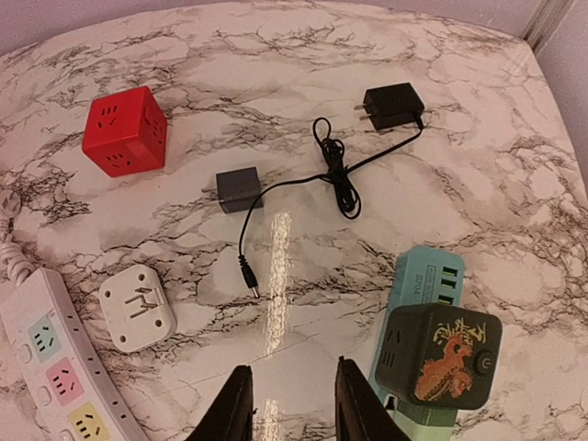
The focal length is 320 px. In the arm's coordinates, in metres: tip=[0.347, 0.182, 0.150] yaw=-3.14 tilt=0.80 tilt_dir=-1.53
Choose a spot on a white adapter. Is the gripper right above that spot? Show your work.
White adapter: pixel (140, 317)
Where the gripper would land: (295, 349)
Offset right in the image ≈ -0.122 m
Offset up in the image ≈ 0.020 m
Image right, in the arm's axes = (cos(yaw), sin(yaw)) = (cos(-3.14), sin(-3.14)) = (-1.000, -0.002)
Image up, in the arm's axes = (-sin(yaw), cos(yaw)) = (0.002, -1.000)
Move = offset right * image right + offset up * image up = -0.122 * (-1.000, -0.002) + 0.020 * (0.002, -1.000) = (0.122, -0.020) m
New position = tip + move = (0.347, 0.182) + (0.122, -0.020) = (0.469, 0.162) m
Length of the move = sqrt(0.122^2 + (-0.020)^2) = 0.124 m
Lined up (within 0.02 m)? 0.124 >= 0.02, so no
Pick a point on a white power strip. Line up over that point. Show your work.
White power strip: pixel (83, 408)
Where the gripper would land: (295, 349)
Offset right in the image ≈ -0.169 m
Offset up in the image ≈ -0.062 m
Image right, in the arm's axes = (cos(yaw), sin(yaw)) = (cos(-3.14), sin(-3.14)) = (-1.000, -0.002)
Image up, in the arm's axes = (-sin(yaw), cos(yaw)) = (0.002, -1.000)
Move = offset right * image right + offset up * image up = -0.169 * (-1.000, -0.002) + (-0.062) * (0.002, -1.000) = (0.169, 0.062) m
New position = tip + move = (0.347, 0.182) + (0.169, 0.062) = (0.516, 0.244) m
Length of the move = sqrt(0.169^2 + 0.062^2) = 0.180 m
Already lined up (within 0.02 m)? 0.180 >= 0.02, so no
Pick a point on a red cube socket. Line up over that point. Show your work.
Red cube socket: pixel (125, 133)
Where the gripper would land: (295, 349)
Offset right in the image ≈ -0.135 m
Offset up in the image ≈ 0.161 m
Image right, in the arm's axes = (cos(yaw), sin(yaw)) = (cos(-3.14), sin(-3.14)) = (-1.000, -0.002)
Image up, in the arm's axes = (-sin(yaw), cos(yaw)) = (0.002, -1.000)
Move = offset right * image right + offset up * image up = -0.135 * (-1.000, -0.002) + 0.161 * (0.002, -1.000) = (0.135, -0.161) m
New position = tip + move = (0.347, 0.182) + (0.135, -0.161) = (0.482, 0.021) m
Length of the move = sqrt(0.135^2 + (-0.161)^2) = 0.210 m
Already lined up (within 0.02 m)? 0.210 >= 0.02, so no
